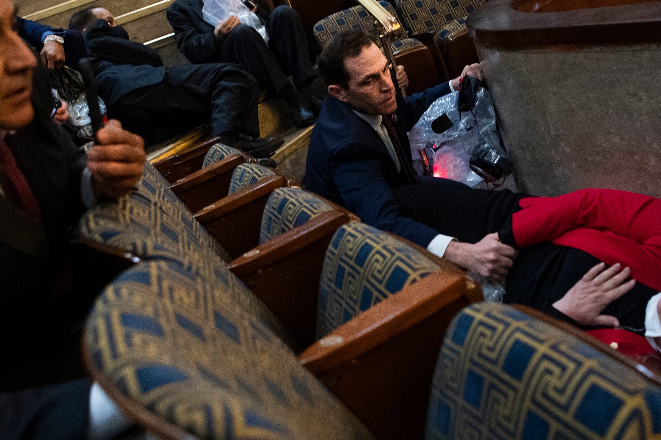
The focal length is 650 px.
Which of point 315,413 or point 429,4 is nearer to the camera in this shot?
point 315,413

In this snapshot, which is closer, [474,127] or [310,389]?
[310,389]

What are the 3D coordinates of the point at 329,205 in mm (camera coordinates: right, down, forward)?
(-2, -28, 1258)

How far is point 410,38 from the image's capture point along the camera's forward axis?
125 inches

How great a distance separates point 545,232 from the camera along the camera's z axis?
1.44 metres

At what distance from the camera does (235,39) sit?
9.74 feet

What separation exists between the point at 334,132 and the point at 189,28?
1576mm

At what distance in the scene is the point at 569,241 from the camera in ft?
4.68

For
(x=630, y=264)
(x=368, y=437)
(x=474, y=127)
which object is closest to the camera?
(x=368, y=437)

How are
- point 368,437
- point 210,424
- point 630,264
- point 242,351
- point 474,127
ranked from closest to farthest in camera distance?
1. point 210,424
2. point 242,351
3. point 368,437
4. point 630,264
5. point 474,127

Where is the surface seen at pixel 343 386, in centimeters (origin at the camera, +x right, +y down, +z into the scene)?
(2, 21, 85)

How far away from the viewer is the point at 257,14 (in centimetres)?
321

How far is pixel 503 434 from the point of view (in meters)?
0.70

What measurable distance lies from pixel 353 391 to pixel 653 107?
950 millimetres

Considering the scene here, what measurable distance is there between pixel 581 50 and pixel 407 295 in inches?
35.1

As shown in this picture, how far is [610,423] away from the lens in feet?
2.00

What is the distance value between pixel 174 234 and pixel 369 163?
2.97 ft

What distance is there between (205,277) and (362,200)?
95cm

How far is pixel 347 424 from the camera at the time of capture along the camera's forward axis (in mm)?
769

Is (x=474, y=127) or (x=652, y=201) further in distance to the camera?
(x=474, y=127)

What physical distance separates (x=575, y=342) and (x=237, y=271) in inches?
24.8

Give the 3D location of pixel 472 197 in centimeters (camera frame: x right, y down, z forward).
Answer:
(37, -6, 170)

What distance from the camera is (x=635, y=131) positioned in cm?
145
